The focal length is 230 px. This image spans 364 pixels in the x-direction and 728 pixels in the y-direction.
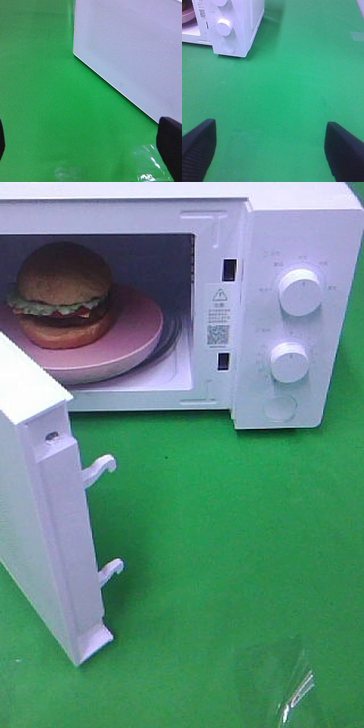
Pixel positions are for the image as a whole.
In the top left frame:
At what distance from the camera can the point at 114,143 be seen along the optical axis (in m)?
0.35

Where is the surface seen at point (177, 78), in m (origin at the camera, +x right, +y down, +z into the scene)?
(0.120, -0.017, 0.332)

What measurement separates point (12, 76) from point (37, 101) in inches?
3.03

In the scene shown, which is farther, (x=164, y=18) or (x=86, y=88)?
(x=86, y=88)

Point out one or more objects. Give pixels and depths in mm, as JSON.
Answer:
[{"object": "green table cover", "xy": [28, 83], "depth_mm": 409}]

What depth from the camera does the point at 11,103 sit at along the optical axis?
374 millimetres

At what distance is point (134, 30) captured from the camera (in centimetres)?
34.4

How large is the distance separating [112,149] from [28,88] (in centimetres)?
17.4

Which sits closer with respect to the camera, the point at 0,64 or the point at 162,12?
the point at 162,12

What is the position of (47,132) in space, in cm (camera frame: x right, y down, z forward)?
(-6.5, 6.1, 34.6)

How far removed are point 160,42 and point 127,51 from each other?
2.39 inches

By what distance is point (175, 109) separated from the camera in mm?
358

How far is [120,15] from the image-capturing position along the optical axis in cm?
34.5

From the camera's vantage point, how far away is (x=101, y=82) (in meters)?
0.44

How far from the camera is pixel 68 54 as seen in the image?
1.574 feet

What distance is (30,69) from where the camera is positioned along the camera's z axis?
1.425 feet

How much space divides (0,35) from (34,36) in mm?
72
